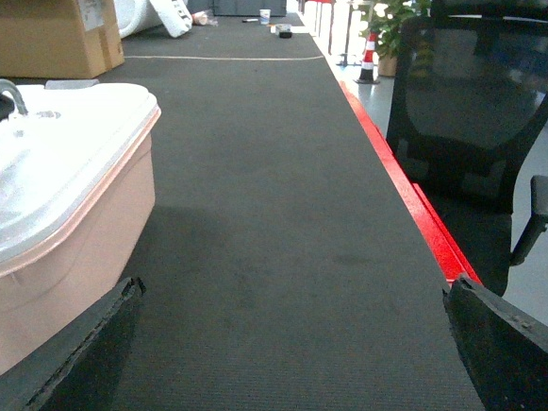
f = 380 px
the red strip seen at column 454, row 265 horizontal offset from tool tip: 21.2 centimetres right.
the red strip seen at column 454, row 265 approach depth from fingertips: 26.7 centimetres.
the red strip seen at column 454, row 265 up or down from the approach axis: Down.
